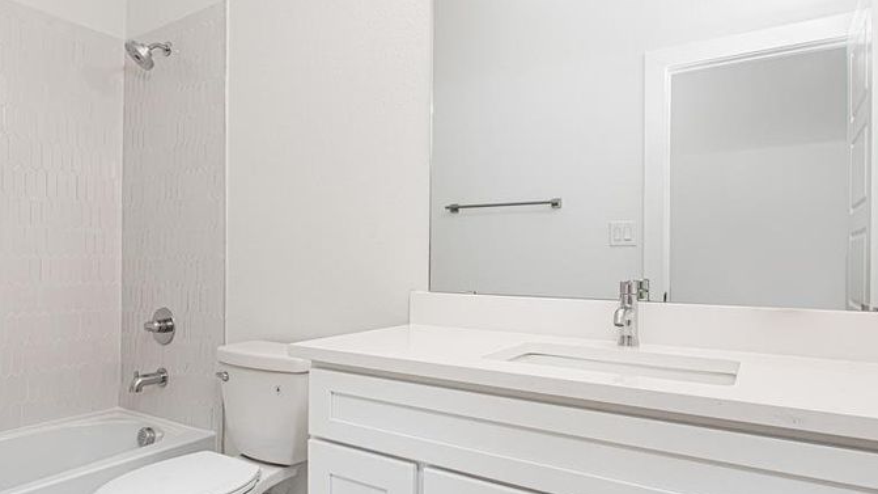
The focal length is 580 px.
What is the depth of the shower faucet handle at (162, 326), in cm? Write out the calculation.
Edges: (146, 320), (171, 342)
Actual size ≈ 13.6 cm
Size in the image = √((171 - 146)² + (342 - 320)²) = 33 px
Depth = focal length · actual size / size in the image = 580 · 13.6 / 33 = 239.0 cm
